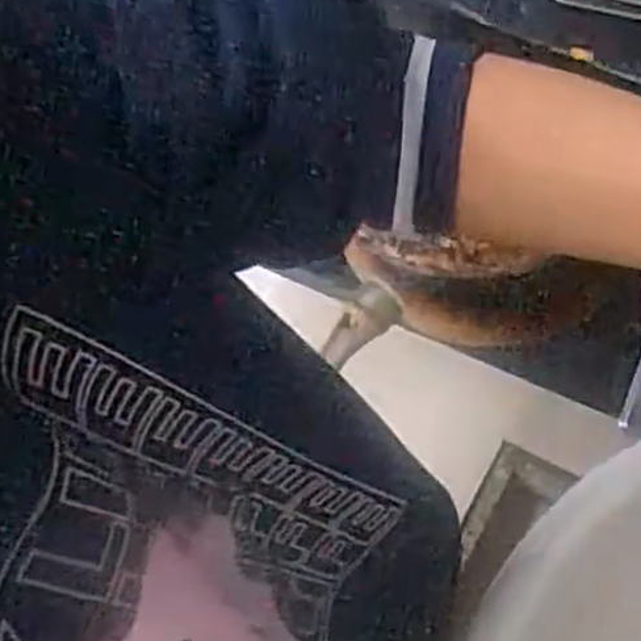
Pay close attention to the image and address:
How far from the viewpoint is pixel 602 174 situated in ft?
0.939

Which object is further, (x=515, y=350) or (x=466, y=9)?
(x=515, y=350)

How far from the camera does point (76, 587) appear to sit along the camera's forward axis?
0.294 meters

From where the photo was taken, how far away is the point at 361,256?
0.897 metres

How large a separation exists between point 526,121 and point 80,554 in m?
0.191

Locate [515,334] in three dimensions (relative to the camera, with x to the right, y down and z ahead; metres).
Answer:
(0.185, 0.013, 0.880)

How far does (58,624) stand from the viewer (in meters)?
0.291

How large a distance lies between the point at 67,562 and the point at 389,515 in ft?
0.686

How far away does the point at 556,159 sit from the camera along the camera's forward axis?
0.968ft

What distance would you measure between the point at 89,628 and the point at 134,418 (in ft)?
0.251

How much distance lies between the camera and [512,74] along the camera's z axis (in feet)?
1.016

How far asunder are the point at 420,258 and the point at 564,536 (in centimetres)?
34.5

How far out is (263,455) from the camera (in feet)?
1.313

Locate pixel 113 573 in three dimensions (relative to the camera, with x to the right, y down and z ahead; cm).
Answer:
(-6.2, 7.7, 30.2)

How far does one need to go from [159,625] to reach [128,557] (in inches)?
1.15

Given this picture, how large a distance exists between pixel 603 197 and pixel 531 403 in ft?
3.651

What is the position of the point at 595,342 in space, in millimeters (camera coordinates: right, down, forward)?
(254, 20, 849)

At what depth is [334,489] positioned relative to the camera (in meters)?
0.438

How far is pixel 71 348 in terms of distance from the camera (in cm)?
31.9

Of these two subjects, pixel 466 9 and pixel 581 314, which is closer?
pixel 466 9
